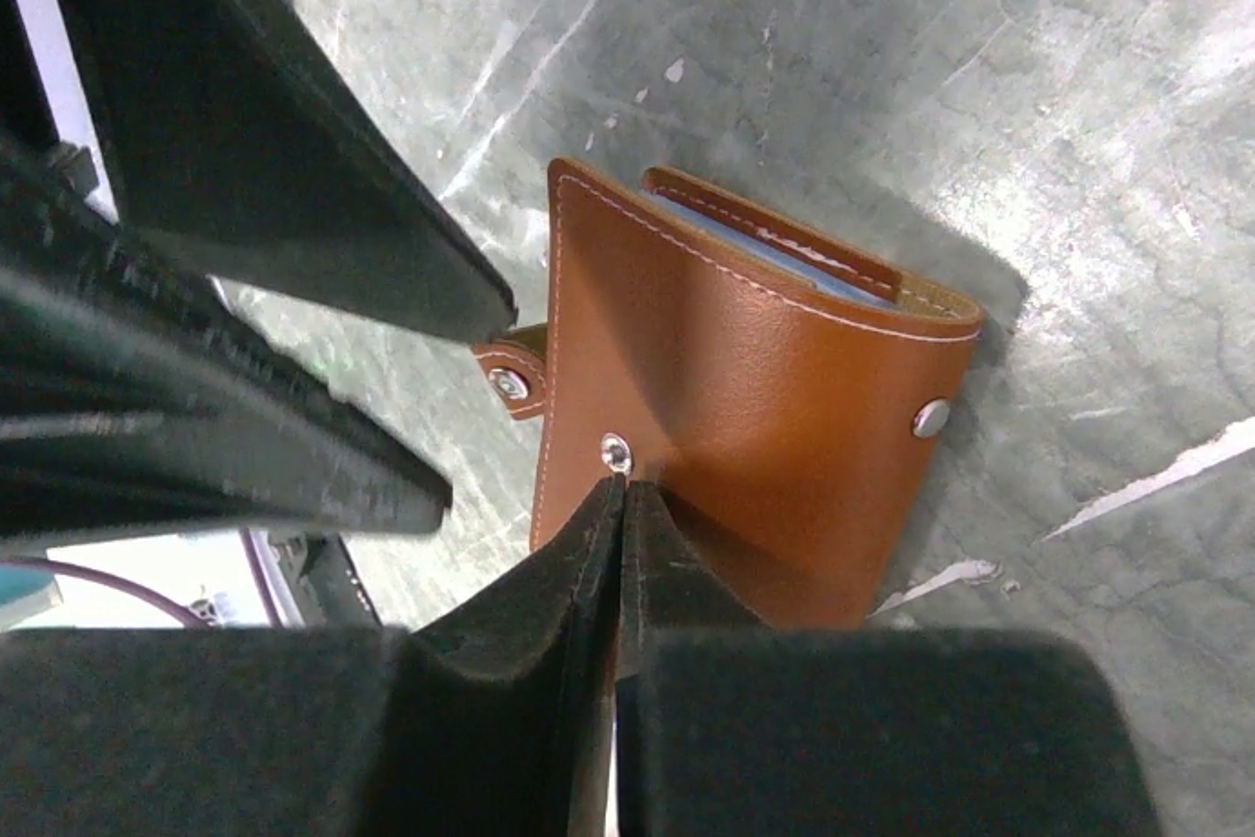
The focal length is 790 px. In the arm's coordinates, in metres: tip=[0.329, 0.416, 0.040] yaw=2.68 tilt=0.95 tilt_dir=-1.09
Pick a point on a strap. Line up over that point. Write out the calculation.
Strap: at (510, 359)
Where the gripper would land: (720, 457)
Error right in the image ≈ -0.037 m
Error up in the image ≈ 0.018 m
Image right, in the arm's axes = (cos(yaw), sin(yaw)) = (cos(2.68), sin(2.68)) = (-0.895, 0.445)
Image up, in the arm's axes = (-sin(yaw), cos(yaw)) = (-0.445, -0.895)
Move = error right × image right + error up × image up = -0.037 × (-0.895, 0.445) + 0.018 × (-0.445, -0.895) = (0.025, -0.033) m
New position = tip + move = (0.329, 0.416) + (0.025, -0.033) = (0.354, 0.383) m
Distance to move = √(0.025² + (-0.033)²) = 0.041 m
Lined up to begin with (within 0.02 m)? 0.041 ≥ 0.02, so no
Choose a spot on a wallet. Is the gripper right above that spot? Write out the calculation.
Wallet: at (741, 368)
Where the gripper would land: (720, 457)
Error right in the image ≈ 0.026 m
Error up in the image ≈ 0.032 m
Image right, in the arm's axes = (cos(yaw), sin(yaw)) = (cos(2.68), sin(2.68)) = (-0.895, 0.445)
Image up, in the arm's axes = (-sin(yaw), cos(yaw)) = (-0.445, -0.895)
Move = error right × image right + error up × image up = 0.026 × (-0.895, 0.445) + 0.032 × (-0.445, -0.895) = (-0.038, -0.017) m
New position = tip + move = (0.329, 0.416) + (-0.038, -0.017) = (0.291, 0.399) m
Distance to move = √((-0.038)² + (-0.017)²) = 0.042 m
Lined up (within 0.02 m)? 0.042 ≥ 0.02, so no
